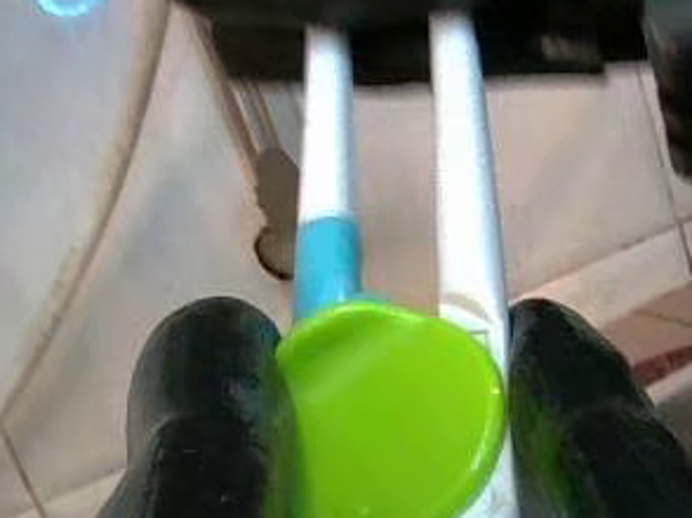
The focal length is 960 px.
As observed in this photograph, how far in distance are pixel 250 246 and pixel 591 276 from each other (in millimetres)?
192

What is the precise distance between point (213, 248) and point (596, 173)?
21.4 centimetres

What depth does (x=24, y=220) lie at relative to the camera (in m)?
0.44

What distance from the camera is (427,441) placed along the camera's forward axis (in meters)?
0.09

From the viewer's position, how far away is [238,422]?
79 millimetres

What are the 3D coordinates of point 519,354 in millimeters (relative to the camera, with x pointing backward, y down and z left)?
(-93, 9, -17)

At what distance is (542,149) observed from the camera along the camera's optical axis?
510 mm

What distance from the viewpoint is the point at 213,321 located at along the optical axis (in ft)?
0.31

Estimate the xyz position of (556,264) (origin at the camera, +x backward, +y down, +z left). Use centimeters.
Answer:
(-51.8, 0.4, -11.3)

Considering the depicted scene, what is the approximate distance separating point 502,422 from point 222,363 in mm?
27

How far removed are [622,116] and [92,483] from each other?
1.106ft

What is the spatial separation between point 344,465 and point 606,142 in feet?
1.51

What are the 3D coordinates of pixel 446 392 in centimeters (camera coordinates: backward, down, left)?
(-9.2, 1.3, -1.0)

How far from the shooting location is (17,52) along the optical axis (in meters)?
0.43

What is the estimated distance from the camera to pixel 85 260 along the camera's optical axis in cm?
41.6

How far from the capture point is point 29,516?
44.3 centimetres

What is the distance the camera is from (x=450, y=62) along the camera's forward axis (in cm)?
11.8
